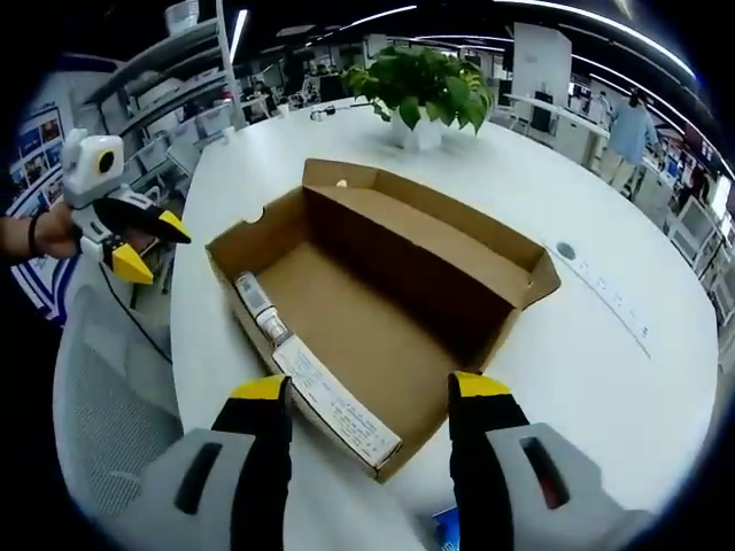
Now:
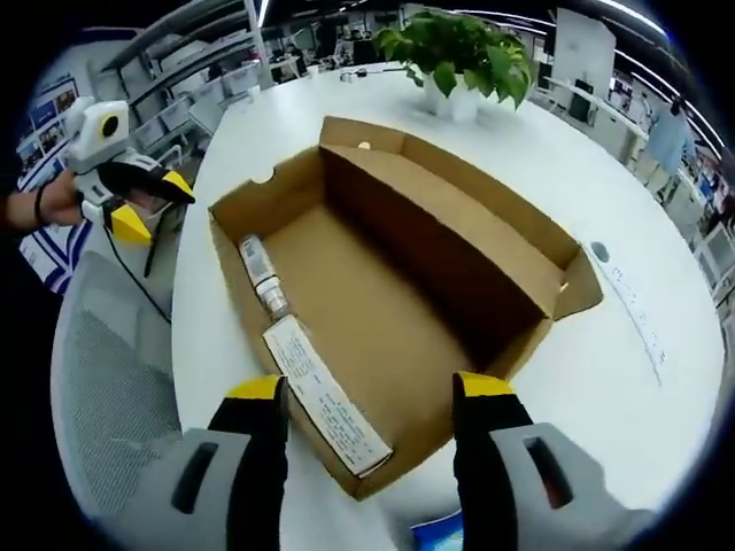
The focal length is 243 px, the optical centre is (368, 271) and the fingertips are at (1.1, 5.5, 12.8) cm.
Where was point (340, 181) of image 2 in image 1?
[323, 218]
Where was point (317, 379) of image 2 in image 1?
[326, 386]
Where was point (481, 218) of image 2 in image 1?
[453, 238]
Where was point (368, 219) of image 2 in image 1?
[351, 250]
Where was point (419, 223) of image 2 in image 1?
[398, 249]
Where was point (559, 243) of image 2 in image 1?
[523, 249]
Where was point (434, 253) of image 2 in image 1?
[413, 271]
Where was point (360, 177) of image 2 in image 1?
[341, 212]
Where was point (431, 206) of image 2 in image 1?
[406, 232]
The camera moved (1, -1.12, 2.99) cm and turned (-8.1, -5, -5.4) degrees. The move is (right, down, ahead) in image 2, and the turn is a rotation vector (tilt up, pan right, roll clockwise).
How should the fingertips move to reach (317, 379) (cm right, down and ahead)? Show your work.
In image 1: (326, 386)
Lens distortion: small
Without the rotation = (326, 386) rotated by (8.1, 5, 5.4) degrees = (341, 342)
Parallax in y = 342 − 379 = -37 px
Pixels from centre = 342 − 271 = 71 px
Depth = (focal length × move down − pixels from centre × move ahead) / parallax = (243 × (-1.12) − 71 × 2.99) / (-37) = (-272.16 − 212.29) / (-37) = -484.45 / (-37) = 13.1 cm
Right of the camera ≈ -3.0 cm
Down from the camera ≈ 6.4 cm
Offset = (right, down, depth) − fingertips = (-3.0, 6.4, 13.1) − (1.1, 5.5, 12.8) = (-4.1, 0.9, 0.3) cm
Between the fingers? maybe
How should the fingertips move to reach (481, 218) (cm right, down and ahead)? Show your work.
In image 1: (453, 238)
Lens distortion: small
Without the rotation = (453, 238) rotated by (8.1, 5, 5.4) degrees = (485, 210)
Parallax in y = 210 − 218 = -8 px, too small to triangulate
Estimated depth ≈ 21.9 cm
Right of the camera ≈ 11.3 cm
Down from the camera ≈ -5.2 cm
Offset = (right, down, depth) − fingertips = (11.3, -5.2, 21.9) − (1.1, 5.5, 12.8) = (10.2, -10.7, 9.1) cm
Between the fingers? no
